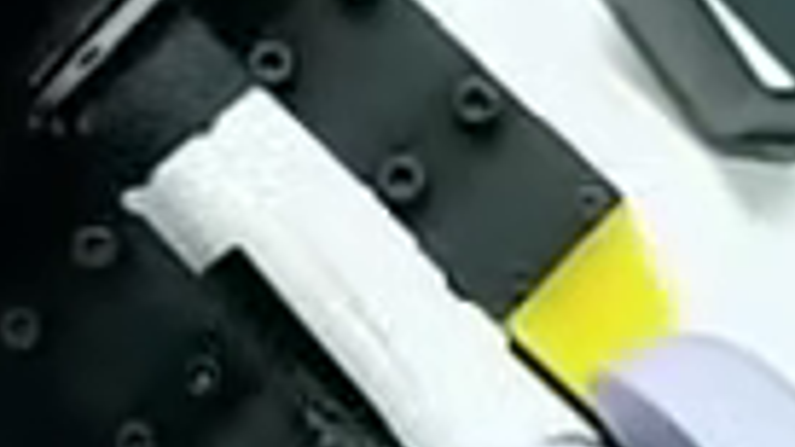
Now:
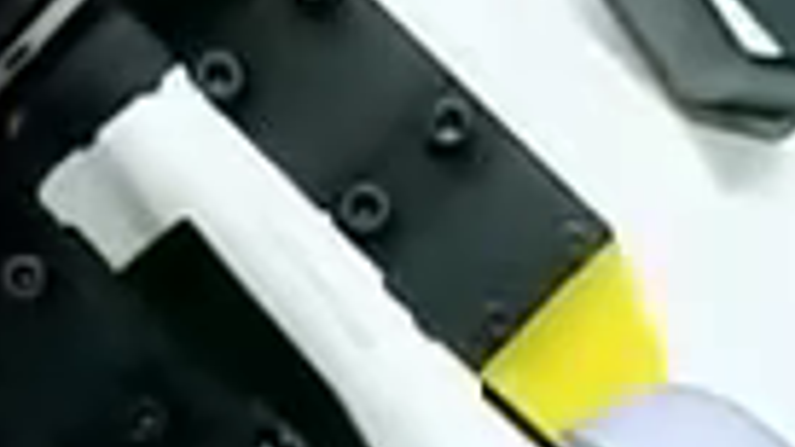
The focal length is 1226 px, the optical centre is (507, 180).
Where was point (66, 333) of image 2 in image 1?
[131, 299]
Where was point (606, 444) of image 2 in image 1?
[630, 379]
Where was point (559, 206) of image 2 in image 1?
[578, 175]
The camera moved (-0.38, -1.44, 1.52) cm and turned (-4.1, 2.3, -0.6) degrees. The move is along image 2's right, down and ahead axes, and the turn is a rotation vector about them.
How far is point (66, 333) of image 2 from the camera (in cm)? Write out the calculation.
Match in image 1: (131, 299)
Lens distortion: too large to triangulate
Depth: about 12.4 cm
